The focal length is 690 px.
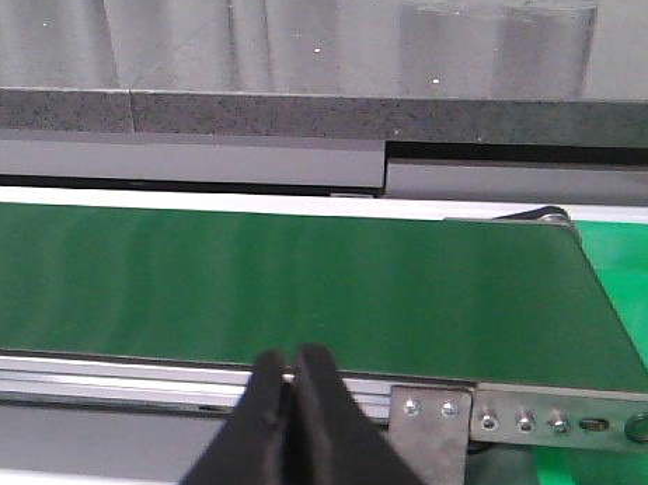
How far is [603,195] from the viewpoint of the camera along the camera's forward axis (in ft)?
2.02

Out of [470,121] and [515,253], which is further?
[470,121]

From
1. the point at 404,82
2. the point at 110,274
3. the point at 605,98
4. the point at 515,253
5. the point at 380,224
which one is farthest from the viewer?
the point at 404,82

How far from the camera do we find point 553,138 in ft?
1.88

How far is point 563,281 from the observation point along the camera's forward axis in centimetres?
37.1

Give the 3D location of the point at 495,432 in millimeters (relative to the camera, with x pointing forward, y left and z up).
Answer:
(299, -72, -79)

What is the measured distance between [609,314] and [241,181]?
1.191 feet

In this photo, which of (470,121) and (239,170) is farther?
(239,170)

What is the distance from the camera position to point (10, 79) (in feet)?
1.98

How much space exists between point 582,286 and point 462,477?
0.12 m

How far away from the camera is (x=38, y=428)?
368 mm

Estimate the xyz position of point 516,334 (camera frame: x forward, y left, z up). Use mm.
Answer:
(330, -89, -42)

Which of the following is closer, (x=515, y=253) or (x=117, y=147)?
(x=515, y=253)

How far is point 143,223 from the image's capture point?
0.42 metres

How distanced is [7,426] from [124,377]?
4.16 inches

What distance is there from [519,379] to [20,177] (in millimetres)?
509

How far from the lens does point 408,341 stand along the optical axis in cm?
32.3

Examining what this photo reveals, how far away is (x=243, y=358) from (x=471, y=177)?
0.36m

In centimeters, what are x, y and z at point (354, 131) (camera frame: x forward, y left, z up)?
(58.3, -2.5, 9.4)

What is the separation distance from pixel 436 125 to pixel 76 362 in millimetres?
369

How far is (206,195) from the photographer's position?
62.5 centimetres

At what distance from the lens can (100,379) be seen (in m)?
0.31

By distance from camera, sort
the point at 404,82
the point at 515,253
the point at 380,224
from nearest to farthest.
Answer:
the point at 515,253, the point at 380,224, the point at 404,82
